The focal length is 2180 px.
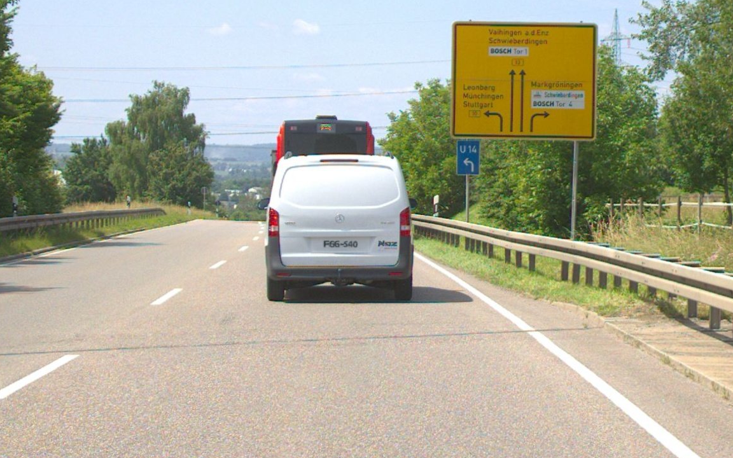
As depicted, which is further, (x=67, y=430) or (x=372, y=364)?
(x=372, y=364)

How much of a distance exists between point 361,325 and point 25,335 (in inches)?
141

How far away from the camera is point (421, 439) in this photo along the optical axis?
12.9m

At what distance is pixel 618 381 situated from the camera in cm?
1658

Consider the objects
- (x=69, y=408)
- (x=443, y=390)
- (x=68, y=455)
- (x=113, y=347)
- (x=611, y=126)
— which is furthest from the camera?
(x=611, y=126)

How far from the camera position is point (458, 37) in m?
56.0

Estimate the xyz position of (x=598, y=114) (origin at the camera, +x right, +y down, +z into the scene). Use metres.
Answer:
(6.00, -2.96, 56.33)

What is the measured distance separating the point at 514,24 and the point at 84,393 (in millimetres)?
41631

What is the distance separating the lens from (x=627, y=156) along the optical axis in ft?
211

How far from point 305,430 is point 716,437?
2484 millimetres

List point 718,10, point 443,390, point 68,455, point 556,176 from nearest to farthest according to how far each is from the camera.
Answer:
point 68,455 < point 443,390 < point 718,10 < point 556,176

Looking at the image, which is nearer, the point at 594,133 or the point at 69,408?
the point at 69,408

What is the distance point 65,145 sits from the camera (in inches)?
3149

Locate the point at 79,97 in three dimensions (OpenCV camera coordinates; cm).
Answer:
(-1038, -475, 7899)

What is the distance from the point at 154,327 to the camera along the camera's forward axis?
22.9 metres

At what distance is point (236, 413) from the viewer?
14357mm

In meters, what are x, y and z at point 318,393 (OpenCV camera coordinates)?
(-0.34, 1.17, 15.67)

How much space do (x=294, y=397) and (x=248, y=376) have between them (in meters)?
1.73

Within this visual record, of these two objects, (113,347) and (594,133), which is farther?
(594,133)

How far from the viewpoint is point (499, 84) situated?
5647 centimetres

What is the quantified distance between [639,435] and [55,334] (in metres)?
9.83

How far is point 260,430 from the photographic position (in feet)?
44.0

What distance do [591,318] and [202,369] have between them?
25.2 ft
